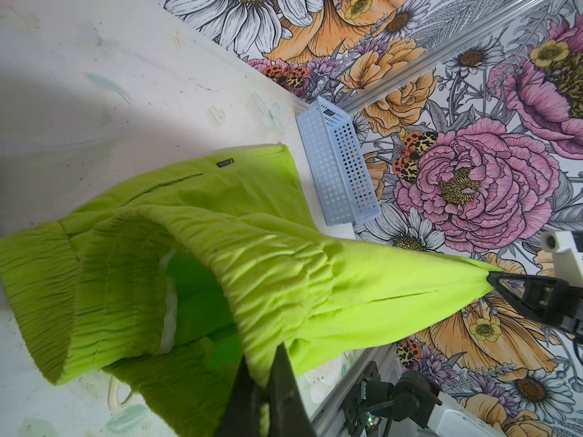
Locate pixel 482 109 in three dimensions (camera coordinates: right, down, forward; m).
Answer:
(0.523, -0.284, 0.735)

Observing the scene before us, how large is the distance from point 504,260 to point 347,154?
51.1 centimetres

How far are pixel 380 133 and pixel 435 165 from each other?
7.79 inches

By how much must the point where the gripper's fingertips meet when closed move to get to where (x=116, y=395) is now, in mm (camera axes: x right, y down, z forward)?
(-159, 114, 131)

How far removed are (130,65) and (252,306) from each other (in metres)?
0.40

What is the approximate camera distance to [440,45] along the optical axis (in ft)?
2.48

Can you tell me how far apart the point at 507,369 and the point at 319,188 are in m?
0.67

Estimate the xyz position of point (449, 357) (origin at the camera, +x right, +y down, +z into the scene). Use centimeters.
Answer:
(46.0, 38.3, 79.6)

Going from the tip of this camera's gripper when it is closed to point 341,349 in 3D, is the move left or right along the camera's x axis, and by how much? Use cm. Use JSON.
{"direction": "right", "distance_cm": 4.1}

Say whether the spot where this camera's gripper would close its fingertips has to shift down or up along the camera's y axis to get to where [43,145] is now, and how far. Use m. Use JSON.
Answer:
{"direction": "up", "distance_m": 0.118}

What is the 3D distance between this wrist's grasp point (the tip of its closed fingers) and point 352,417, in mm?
570

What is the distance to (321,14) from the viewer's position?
1.761 feet

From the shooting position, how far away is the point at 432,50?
0.77 metres

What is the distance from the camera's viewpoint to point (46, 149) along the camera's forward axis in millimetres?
222

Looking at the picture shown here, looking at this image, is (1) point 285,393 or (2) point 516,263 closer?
(1) point 285,393

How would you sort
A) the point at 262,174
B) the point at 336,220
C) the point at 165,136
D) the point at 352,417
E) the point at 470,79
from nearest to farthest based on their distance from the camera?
the point at 165,136
the point at 262,174
the point at 352,417
the point at 336,220
the point at 470,79

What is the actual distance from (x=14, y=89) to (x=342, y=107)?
877 mm

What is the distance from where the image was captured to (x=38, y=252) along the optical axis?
0.586 feet

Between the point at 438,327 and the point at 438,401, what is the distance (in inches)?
12.98

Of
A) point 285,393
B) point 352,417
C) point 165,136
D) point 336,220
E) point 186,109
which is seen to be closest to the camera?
point 285,393

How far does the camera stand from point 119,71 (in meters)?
0.31

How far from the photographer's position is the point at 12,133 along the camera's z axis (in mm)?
204

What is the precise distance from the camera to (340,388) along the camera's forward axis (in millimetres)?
546

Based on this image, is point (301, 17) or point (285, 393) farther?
point (301, 17)

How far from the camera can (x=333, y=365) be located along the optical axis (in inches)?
21.32

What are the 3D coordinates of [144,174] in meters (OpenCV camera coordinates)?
(-0.192, -0.053, 0.298)
